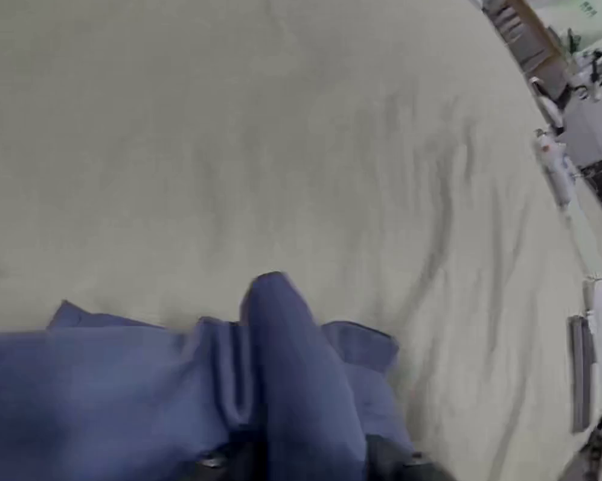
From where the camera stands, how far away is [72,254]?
11.3cm

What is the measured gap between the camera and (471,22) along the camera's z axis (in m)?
0.660

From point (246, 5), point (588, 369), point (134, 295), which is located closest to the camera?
point (134, 295)

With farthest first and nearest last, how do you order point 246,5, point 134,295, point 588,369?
point 588,369
point 246,5
point 134,295

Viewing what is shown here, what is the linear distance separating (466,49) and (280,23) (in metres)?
0.434

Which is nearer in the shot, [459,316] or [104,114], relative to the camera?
[104,114]

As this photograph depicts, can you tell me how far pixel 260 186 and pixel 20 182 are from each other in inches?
4.36

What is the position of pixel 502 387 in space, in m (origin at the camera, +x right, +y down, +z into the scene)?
(0.173, 0.120, 0.240)

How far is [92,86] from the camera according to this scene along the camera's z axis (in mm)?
137

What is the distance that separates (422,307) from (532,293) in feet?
0.663

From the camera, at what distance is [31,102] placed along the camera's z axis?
4.66 inches

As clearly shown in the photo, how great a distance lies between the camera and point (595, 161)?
3359 millimetres

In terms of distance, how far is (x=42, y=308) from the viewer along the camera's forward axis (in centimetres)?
10.0

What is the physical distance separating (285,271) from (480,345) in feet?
0.585

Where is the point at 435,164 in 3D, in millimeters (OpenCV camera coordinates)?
(113, -67, 274)

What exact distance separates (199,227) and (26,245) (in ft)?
0.239

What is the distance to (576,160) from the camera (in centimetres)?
356.8

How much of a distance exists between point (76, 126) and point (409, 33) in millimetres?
385

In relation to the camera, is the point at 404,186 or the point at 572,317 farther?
the point at 572,317

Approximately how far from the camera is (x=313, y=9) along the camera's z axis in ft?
0.861

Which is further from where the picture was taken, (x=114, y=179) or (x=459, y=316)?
(x=459, y=316)

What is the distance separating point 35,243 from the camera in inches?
4.17

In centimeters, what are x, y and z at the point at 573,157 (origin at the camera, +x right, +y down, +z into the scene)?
(359.9, -124.8, 358.9)
